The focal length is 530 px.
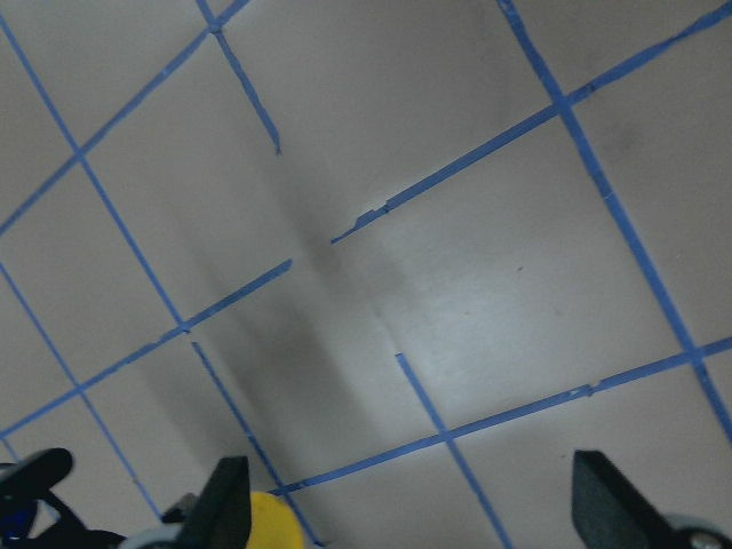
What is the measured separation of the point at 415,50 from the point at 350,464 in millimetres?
450

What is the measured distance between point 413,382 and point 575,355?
0.164m

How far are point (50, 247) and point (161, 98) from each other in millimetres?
279

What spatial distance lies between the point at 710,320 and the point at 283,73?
1.448ft

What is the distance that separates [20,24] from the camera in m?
0.614

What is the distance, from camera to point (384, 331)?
0.554m

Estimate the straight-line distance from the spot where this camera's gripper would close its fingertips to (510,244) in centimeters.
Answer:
35.4

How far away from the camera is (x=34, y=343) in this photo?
0.768 meters

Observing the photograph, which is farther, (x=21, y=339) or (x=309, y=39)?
(x=21, y=339)

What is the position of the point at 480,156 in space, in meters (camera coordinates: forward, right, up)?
(0.471, 0.099, 0.105)

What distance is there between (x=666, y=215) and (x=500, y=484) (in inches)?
12.35

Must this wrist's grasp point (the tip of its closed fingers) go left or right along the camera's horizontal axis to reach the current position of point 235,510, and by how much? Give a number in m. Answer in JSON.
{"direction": "left", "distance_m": 0.044}

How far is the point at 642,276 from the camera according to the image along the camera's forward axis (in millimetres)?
451

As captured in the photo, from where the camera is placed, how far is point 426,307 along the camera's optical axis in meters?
0.530

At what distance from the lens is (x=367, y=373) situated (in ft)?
1.891

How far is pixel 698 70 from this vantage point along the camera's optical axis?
0.397 metres

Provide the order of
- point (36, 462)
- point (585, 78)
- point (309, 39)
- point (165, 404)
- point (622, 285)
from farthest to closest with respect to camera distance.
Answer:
point (165, 404), point (309, 39), point (622, 285), point (585, 78), point (36, 462)

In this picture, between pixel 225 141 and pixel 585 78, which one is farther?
pixel 225 141

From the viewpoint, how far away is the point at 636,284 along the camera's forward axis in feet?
1.490

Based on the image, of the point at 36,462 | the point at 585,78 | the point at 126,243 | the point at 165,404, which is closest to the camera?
the point at 36,462

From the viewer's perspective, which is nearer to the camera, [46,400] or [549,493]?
[549,493]

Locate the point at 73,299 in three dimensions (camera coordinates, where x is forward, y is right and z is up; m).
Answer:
(0.711, -0.394, -0.033)

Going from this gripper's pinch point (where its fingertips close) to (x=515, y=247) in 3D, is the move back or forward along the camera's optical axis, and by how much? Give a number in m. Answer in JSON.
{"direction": "forward", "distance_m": 0.322}

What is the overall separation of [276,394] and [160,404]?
7.37 inches

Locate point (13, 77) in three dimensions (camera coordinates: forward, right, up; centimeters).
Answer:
(64.0, -43.1, 24.0)

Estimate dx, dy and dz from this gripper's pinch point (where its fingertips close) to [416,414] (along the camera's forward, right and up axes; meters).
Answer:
(0.409, 0.040, -0.092)

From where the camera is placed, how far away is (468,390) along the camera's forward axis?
53.9 cm
